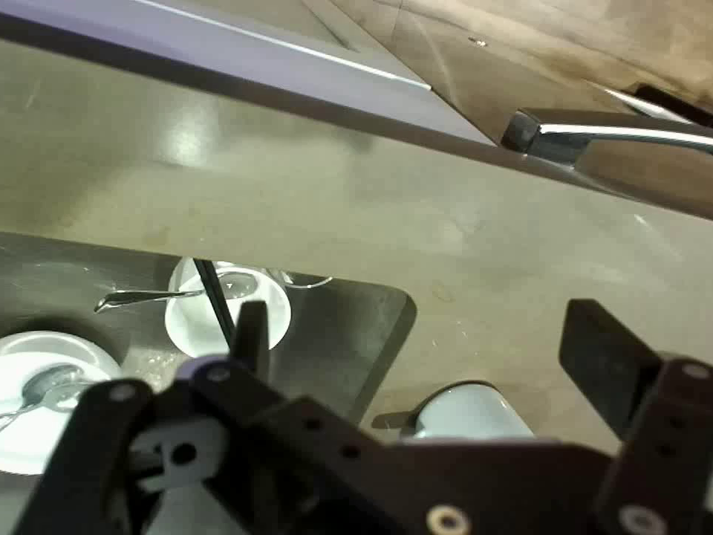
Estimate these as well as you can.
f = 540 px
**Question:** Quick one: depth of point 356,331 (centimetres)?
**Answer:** 49.0 centimetres

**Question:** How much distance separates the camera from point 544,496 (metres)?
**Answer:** 0.086 metres

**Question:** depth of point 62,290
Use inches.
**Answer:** 20.1 inches

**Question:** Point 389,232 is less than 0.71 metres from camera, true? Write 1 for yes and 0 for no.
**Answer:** 1

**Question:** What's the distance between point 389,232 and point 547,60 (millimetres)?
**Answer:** 1205 millimetres

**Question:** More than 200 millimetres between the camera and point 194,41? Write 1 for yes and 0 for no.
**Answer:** 1

